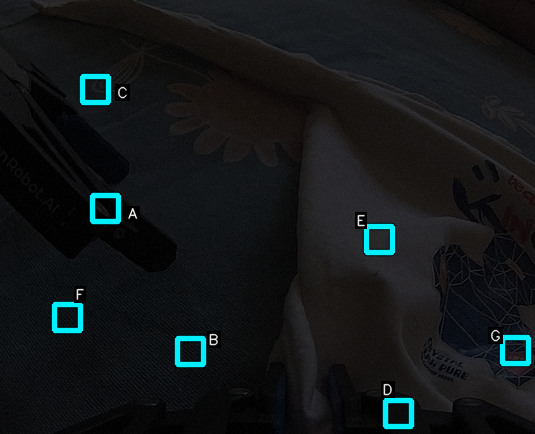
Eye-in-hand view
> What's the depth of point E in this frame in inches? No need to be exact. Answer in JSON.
{"answer_in": 7}
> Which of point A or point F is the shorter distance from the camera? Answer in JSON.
{"answer": "point A"}
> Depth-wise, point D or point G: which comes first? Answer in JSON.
{"answer": "point D"}
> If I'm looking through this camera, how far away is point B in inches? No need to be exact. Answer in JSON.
{"answer_in": 7}
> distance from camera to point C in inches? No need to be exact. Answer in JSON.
{"answer_in": 13}
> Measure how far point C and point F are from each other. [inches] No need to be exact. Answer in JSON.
{"answer_in": 9}
